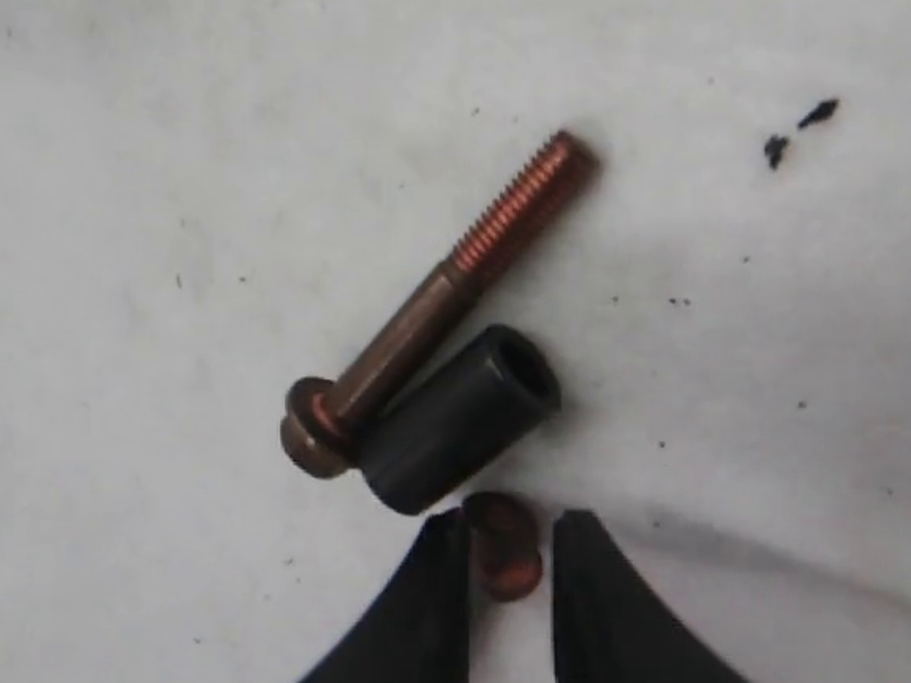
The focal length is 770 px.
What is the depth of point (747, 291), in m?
0.12
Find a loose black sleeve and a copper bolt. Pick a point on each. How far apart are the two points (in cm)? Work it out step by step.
Loose black sleeve: at (461, 421), depth ~ 12.1 cm
Copper bolt: at (506, 546), depth ~ 12.8 cm
Offset across the image ~ 2.3 cm
Depth offset = 12.8 - 12.1 = 0.7 cm
Straight-line distance = sqrt(offset across the image**2 + depth offset**2) = sqrt(2.3**2 + 0.7**2) = 2.4 cm
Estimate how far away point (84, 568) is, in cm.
18.8
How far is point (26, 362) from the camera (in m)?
0.18
